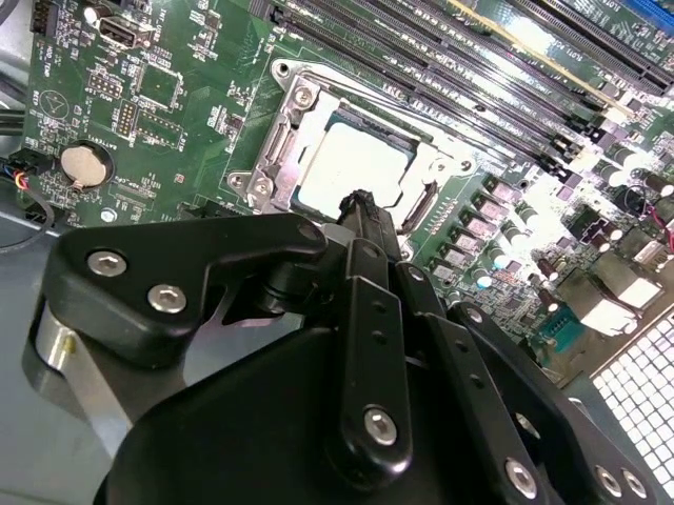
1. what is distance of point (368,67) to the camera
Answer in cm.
Approx. 17.3 centimeters
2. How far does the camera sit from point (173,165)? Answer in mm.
Approx. 199 millimeters
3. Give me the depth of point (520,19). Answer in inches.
Approx. 6.5 inches
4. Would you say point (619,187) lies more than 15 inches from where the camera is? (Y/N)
N
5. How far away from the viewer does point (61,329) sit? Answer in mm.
Approx. 73 millimeters
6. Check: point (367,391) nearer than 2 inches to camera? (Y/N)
N
